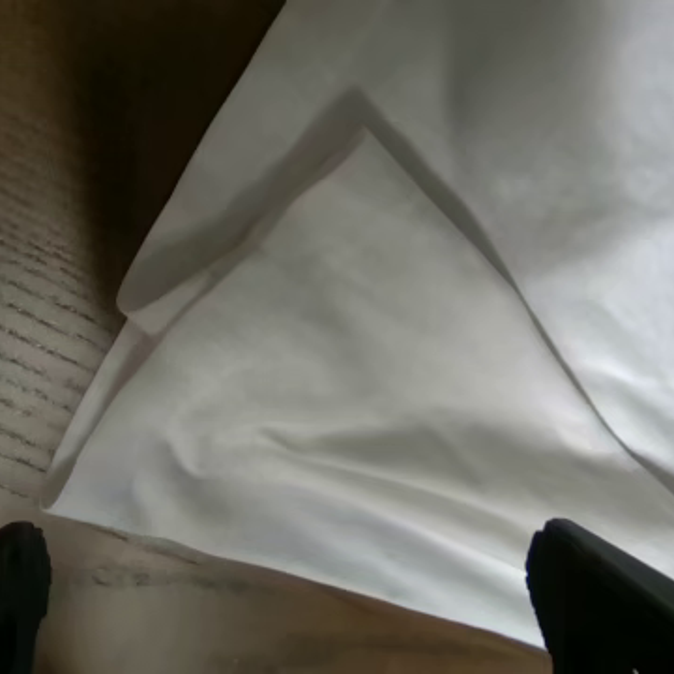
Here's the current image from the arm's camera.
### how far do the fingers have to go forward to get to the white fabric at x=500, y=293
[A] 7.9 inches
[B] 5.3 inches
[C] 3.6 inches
C

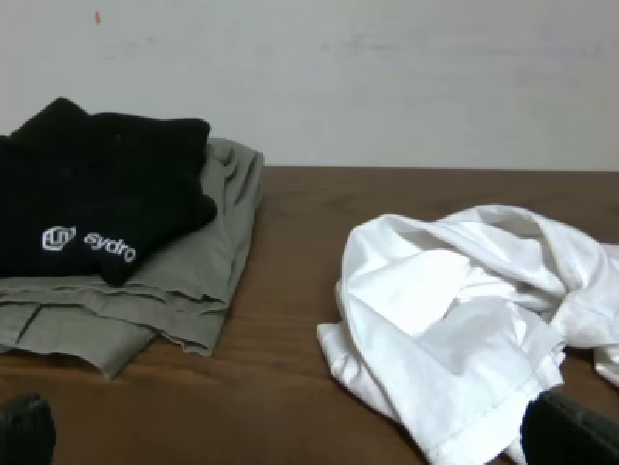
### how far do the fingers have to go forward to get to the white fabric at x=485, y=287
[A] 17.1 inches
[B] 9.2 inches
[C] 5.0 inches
B

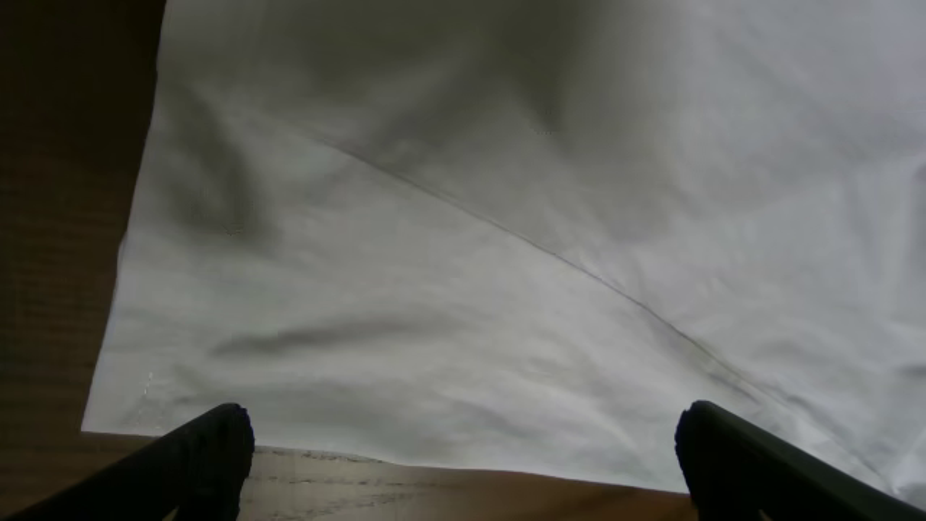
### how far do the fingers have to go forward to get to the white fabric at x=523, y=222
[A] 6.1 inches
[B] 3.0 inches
B

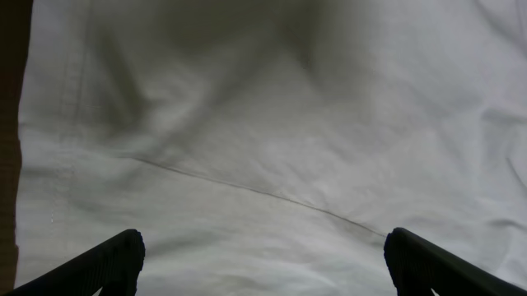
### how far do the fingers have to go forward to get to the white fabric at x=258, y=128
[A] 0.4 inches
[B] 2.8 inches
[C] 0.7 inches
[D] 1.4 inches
B

